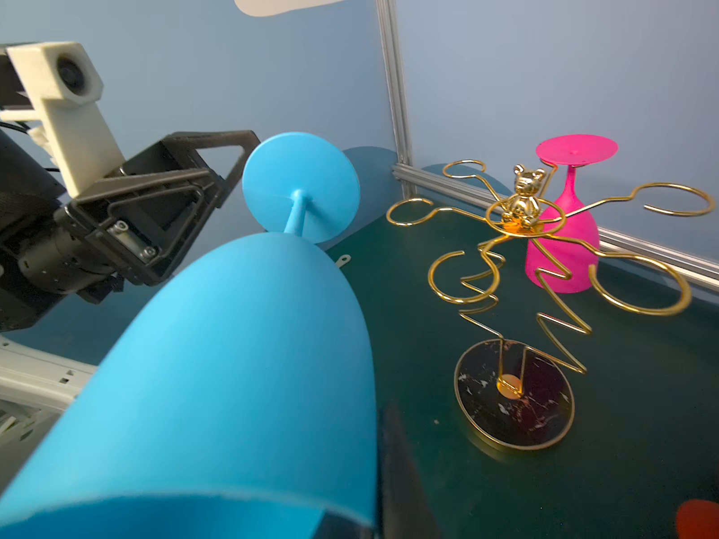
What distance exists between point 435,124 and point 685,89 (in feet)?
1.565

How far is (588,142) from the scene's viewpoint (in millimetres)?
324

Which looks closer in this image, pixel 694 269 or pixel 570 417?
pixel 570 417

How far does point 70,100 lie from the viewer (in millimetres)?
170

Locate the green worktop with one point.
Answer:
(635, 444)

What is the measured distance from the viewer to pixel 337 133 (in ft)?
2.577

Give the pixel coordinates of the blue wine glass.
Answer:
(224, 373)

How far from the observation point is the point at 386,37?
2.404ft

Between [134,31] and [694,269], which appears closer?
[694,269]

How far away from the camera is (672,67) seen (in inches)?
15.20

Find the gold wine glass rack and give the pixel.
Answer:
(524, 198)

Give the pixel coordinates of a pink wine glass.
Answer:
(563, 252)

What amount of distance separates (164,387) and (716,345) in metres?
0.677

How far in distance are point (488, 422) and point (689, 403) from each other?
0.845 ft

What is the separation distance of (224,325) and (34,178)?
26.5 cm

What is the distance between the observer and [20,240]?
0.236 m

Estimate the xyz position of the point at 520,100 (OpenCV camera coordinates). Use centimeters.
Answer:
(32.3, -31.6, 57.4)

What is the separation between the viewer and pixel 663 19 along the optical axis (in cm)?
37.0

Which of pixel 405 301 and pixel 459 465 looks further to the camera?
pixel 405 301

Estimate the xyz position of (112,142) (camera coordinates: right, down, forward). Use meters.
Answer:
(-0.163, -0.079, 0.201)

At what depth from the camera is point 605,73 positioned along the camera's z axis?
0.448 metres
